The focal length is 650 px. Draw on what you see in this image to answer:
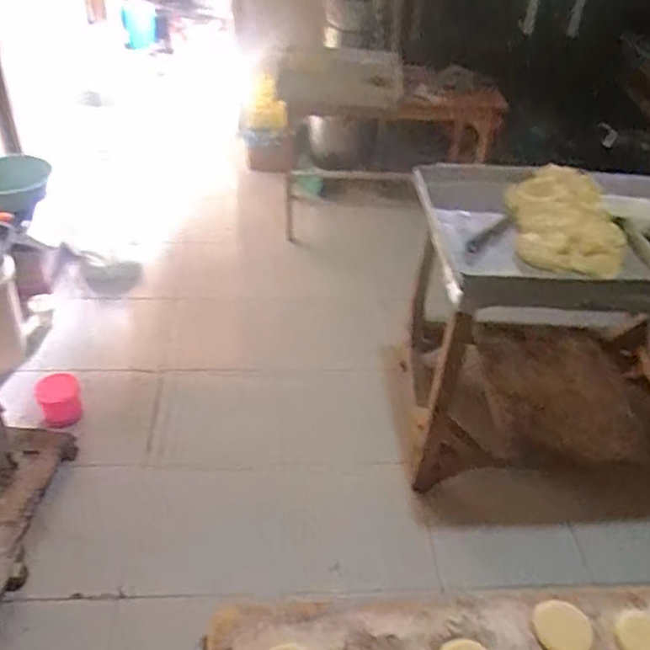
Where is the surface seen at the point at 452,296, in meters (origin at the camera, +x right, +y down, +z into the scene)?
(0.294, -0.065, 1.507)

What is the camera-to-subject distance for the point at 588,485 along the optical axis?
1.804m

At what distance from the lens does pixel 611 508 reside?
1865mm

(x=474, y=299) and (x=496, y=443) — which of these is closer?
(x=474, y=299)

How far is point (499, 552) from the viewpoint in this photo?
1.852 meters

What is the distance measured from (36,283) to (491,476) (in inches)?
63.39

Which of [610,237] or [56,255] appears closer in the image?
[610,237]

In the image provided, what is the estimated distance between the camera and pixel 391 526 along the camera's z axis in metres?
1.865

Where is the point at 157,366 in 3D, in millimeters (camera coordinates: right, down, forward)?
(-561, 140, 2196)

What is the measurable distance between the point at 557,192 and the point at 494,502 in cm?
86.8

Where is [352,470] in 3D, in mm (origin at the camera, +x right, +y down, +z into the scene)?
(81, 429, 1931)

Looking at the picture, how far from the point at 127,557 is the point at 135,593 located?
9.9 centimetres

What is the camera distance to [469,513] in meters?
1.862

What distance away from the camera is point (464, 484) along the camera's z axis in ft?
6.062

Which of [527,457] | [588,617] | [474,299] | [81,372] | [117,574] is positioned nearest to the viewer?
[588,617]

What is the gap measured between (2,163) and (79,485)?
118.9 cm

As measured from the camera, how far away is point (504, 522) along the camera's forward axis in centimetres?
184.1

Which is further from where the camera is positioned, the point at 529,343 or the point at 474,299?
the point at 529,343

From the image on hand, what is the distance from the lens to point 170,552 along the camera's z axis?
1705mm

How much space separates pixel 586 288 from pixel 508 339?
658mm

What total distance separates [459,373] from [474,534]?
1.681 ft

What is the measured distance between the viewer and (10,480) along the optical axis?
1.721 m

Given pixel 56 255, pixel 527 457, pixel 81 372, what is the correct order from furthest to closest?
pixel 56 255 → pixel 81 372 → pixel 527 457
